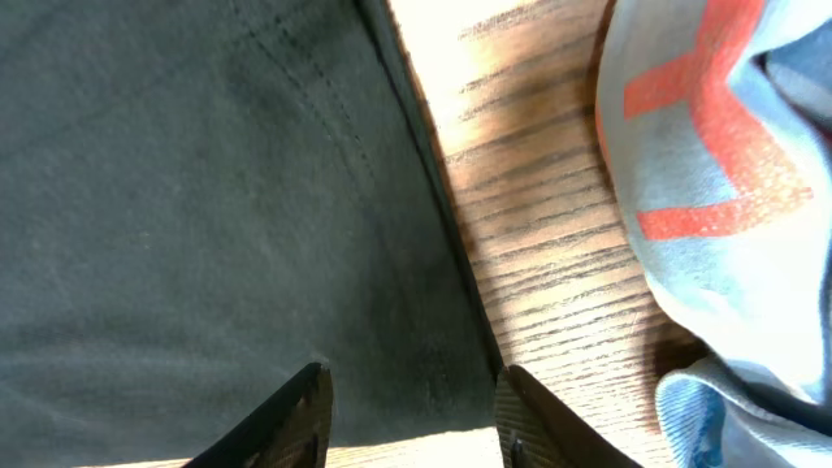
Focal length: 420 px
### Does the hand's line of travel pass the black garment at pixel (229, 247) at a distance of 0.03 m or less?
No.

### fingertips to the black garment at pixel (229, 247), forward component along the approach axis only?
The black garment at pixel (229, 247) is 0.049 m ahead.

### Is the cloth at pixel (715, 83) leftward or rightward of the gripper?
Right, that's it.

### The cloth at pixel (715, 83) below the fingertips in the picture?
No.

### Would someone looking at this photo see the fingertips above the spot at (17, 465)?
Yes.

